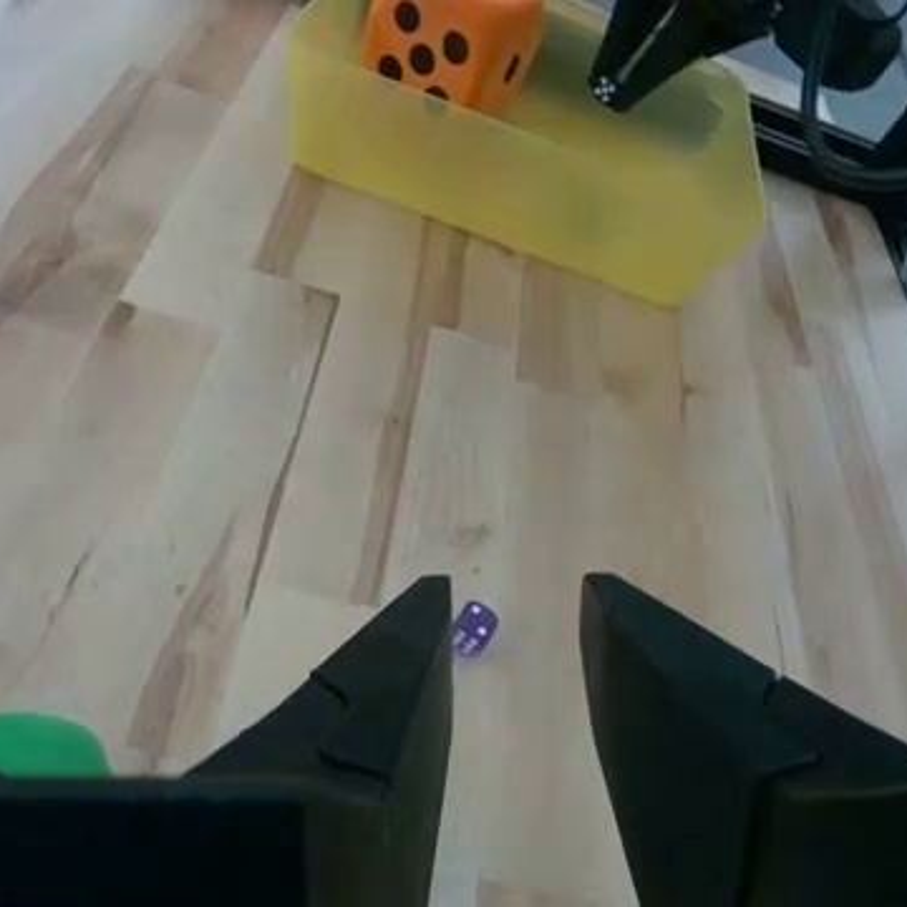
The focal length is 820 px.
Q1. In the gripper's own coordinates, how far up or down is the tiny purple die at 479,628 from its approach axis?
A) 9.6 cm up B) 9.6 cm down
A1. B

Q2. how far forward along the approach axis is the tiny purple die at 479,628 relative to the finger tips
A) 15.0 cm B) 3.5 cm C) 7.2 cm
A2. A

